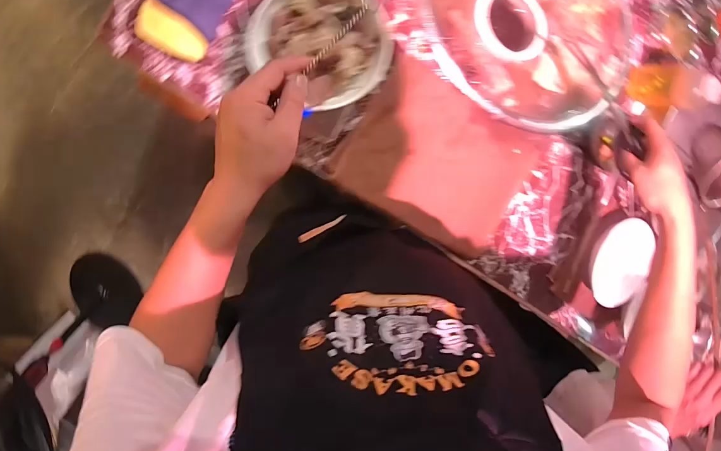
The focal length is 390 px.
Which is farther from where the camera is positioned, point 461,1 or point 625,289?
point 625,289

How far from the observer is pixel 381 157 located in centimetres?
57.8

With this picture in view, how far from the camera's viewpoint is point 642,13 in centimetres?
54.2

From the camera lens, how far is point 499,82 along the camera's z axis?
0.567 meters

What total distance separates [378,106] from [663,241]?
1.410 feet

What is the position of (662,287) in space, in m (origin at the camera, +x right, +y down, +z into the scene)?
(0.338, 0.071, 0.332)

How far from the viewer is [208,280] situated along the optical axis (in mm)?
334

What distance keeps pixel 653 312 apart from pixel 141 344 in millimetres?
536

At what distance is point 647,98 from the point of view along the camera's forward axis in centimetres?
59.6

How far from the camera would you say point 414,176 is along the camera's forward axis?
592 mm

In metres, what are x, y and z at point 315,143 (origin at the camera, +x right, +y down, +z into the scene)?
(-0.065, -0.121, 0.561)

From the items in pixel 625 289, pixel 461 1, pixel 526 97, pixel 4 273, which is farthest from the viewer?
pixel 4 273

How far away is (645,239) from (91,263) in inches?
76.95

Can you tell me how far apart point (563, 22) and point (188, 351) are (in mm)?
735

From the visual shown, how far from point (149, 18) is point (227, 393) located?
1.776ft

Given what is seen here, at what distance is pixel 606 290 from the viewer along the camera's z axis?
63.1 cm

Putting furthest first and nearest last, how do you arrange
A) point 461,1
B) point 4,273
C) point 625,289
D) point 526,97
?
point 4,273 → point 625,289 → point 526,97 → point 461,1

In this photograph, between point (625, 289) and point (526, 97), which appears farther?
point (625, 289)

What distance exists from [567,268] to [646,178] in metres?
0.359

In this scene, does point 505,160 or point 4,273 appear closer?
point 505,160

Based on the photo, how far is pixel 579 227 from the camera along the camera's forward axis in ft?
2.156

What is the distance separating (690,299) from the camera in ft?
1.023

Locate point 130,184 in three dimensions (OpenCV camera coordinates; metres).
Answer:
(-0.899, -0.158, 1.330)
